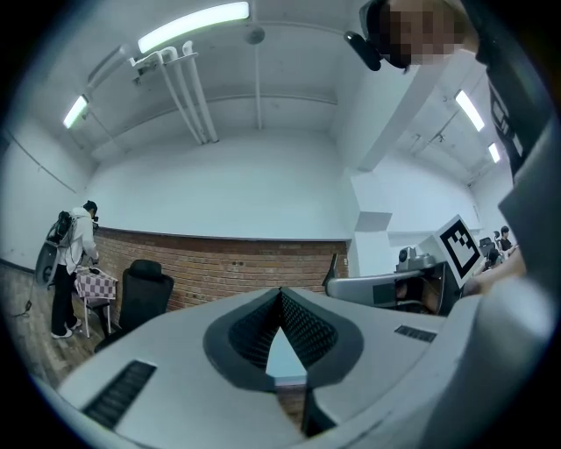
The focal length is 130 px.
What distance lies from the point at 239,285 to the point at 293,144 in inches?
69.04

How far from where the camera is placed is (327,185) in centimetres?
136.4

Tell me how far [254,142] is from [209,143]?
0.644 meters

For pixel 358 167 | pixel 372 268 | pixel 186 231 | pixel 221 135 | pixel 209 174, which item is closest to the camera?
pixel 372 268

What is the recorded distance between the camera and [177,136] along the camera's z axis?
1.630 meters

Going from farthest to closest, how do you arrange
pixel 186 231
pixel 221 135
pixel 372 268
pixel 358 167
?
pixel 221 135 → pixel 358 167 → pixel 186 231 → pixel 372 268

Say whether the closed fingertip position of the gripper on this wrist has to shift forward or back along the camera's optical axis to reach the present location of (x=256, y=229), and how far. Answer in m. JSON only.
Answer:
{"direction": "forward", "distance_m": 1.040}

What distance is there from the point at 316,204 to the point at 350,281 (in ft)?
3.981

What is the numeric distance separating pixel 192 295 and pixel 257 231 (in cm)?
88.7

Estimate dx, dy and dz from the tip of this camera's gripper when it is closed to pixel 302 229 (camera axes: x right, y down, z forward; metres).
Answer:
(0.188, 0.006, 1.062)

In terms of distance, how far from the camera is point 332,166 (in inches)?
58.23

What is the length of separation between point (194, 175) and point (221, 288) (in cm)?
127.4

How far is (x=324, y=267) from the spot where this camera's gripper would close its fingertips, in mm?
1207

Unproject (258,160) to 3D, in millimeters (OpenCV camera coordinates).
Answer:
(-267, -734, 1447)

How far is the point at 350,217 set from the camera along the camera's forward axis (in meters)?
1.178

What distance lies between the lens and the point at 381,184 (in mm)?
1456

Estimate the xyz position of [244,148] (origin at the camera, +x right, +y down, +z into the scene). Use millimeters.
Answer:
(-455, -938, 1514)

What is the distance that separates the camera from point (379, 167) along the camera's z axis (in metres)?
1.573

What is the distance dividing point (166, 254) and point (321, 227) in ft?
5.304

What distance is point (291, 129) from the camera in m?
1.718

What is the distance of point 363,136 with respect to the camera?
3.431 ft

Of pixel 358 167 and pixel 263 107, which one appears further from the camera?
pixel 263 107

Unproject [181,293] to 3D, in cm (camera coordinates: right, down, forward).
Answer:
(-96.1, 68.7, 101.4)

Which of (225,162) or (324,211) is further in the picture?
(225,162)

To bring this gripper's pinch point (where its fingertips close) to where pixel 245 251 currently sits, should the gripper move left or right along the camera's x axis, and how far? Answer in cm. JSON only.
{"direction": "left", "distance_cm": 33.9}

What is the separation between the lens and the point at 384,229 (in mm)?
1134
